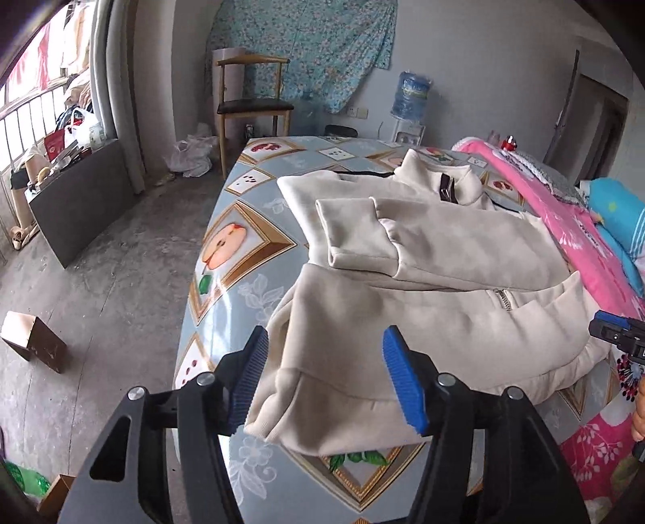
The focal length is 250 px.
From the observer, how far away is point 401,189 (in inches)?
14.09

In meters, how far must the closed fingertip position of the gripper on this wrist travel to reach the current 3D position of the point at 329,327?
0.041

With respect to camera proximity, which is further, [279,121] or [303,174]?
[279,121]

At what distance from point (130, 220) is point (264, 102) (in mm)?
945

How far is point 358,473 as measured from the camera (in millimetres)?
119

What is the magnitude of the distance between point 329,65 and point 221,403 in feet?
6.510

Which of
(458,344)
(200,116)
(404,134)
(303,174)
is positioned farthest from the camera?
(404,134)

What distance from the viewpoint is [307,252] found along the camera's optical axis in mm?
253

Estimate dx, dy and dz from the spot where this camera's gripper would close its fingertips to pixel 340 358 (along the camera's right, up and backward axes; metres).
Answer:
(0.012, -0.024, -0.031)

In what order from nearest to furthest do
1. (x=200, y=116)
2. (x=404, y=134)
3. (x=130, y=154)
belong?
(x=130, y=154) < (x=200, y=116) < (x=404, y=134)

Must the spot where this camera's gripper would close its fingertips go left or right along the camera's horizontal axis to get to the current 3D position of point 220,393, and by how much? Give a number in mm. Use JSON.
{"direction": "left", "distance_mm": 33}

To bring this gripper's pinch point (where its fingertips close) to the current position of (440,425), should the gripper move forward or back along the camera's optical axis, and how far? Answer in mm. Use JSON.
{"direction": "back", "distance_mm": 74}

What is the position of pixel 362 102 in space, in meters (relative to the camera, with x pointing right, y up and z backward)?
(0.309, 1.309, -1.588)

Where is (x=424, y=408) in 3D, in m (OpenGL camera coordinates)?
(0.032, -0.043, -0.065)

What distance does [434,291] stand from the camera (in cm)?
22.6

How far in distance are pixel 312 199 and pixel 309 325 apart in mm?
177

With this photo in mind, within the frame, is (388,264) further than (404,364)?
Yes

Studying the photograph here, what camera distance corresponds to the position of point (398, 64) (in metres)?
1.344

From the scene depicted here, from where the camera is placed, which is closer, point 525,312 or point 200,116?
point 525,312

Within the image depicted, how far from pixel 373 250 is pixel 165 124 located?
1.568 metres

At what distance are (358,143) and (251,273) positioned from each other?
1.502 ft

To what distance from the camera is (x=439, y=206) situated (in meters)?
0.335

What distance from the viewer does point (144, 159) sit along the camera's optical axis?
1190 mm

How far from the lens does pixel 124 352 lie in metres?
0.553

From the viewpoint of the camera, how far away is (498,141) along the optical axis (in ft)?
3.101

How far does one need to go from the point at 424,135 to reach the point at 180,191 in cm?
192.6

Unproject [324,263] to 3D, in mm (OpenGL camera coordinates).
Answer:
(2, 7, -218)
